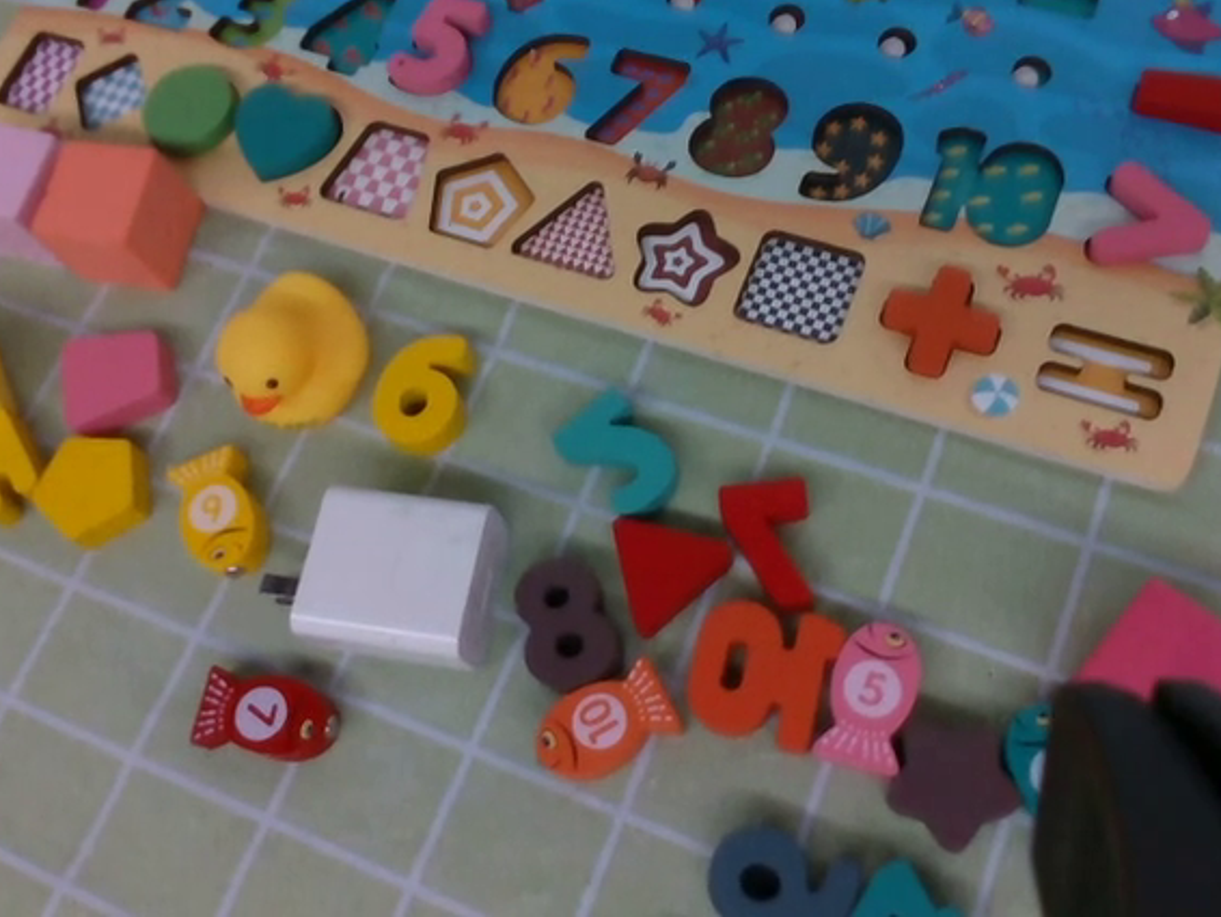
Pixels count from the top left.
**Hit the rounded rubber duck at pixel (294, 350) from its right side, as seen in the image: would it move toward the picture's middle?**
No.

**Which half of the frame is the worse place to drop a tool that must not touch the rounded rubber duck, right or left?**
Left.

